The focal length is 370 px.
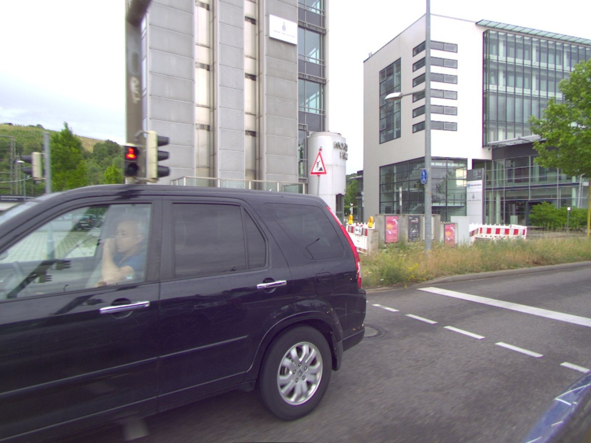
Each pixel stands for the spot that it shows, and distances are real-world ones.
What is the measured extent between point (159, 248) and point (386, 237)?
10.5 meters

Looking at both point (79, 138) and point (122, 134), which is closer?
point (122, 134)

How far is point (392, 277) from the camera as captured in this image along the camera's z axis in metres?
8.31

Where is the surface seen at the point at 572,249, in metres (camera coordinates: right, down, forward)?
(9.56, 0.94, 13.37)

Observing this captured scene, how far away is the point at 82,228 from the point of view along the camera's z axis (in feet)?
6.38

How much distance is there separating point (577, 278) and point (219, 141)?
54.3 feet

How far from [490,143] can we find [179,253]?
1870 inches

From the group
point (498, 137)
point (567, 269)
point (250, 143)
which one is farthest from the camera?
point (498, 137)

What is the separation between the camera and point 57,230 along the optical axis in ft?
6.30

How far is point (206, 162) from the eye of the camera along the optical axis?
21.3 meters

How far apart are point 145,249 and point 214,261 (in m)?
1.55

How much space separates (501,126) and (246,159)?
36329 millimetres

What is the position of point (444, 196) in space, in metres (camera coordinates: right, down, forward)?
(18.38, -2.96, 46.75)

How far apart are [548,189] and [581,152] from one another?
29623mm

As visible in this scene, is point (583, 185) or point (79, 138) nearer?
point (79, 138)

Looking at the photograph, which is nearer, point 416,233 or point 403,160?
point 416,233

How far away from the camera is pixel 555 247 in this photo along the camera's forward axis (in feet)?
43.8

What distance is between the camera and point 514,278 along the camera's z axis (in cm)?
938

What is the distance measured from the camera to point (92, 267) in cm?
321

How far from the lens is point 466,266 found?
989 cm

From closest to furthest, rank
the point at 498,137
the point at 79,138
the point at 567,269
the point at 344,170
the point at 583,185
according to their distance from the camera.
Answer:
the point at 567,269, the point at 344,170, the point at 79,138, the point at 583,185, the point at 498,137

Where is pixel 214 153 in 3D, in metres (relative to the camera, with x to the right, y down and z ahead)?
(-4.68, -3.74, 20.67)

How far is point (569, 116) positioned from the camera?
1781cm
